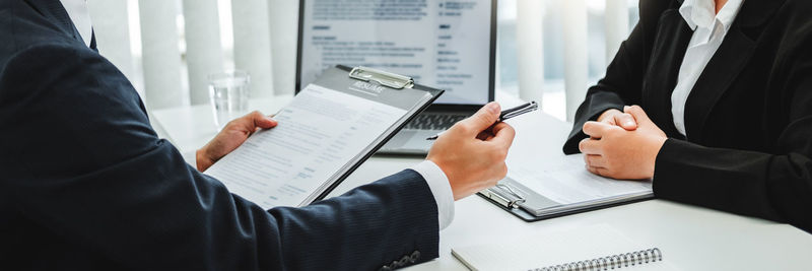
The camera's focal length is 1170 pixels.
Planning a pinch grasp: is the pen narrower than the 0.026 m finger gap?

Yes.

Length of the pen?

~0.14 m.

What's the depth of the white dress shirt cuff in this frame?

~1.30 m.

